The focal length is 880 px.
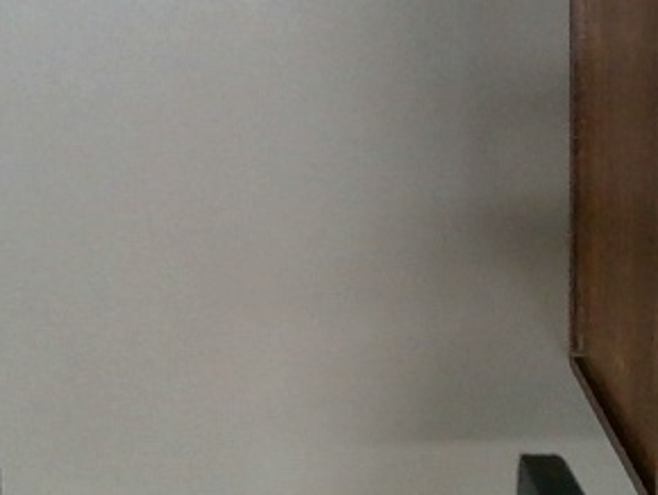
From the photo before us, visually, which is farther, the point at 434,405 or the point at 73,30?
the point at 434,405

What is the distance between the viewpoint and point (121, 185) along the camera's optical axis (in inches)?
25.01

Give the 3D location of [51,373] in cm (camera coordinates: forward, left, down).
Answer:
(68.1, 21.3, 9.6)

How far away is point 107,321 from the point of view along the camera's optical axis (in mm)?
666

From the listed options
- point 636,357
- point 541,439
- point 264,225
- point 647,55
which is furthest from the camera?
point 541,439

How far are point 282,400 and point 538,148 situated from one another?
26.8cm

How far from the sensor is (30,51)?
60.9cm

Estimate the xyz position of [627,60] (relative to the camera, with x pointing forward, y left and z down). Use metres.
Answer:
(0.469, -0.161, -0.101)

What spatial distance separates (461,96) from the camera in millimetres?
608

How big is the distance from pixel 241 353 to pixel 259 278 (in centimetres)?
6.1

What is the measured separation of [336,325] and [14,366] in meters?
0.25

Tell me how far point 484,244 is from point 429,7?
0.17m

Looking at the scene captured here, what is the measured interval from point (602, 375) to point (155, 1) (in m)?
0.39

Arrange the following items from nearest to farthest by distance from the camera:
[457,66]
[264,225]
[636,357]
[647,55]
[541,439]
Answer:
[647,55] < [636,357] < [457,66] < [264,225] < [541,439]

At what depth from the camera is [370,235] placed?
2.099 ft

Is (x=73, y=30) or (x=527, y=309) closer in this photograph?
(x=73, y=30)

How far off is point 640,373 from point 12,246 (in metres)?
0.44

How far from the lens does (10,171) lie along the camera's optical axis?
0.64m

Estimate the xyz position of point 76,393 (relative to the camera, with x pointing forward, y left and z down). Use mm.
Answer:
(685, 195, 112)

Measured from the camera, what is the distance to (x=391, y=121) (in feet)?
2.02

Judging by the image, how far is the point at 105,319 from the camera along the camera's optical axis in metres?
0.67

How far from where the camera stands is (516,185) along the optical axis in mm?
625
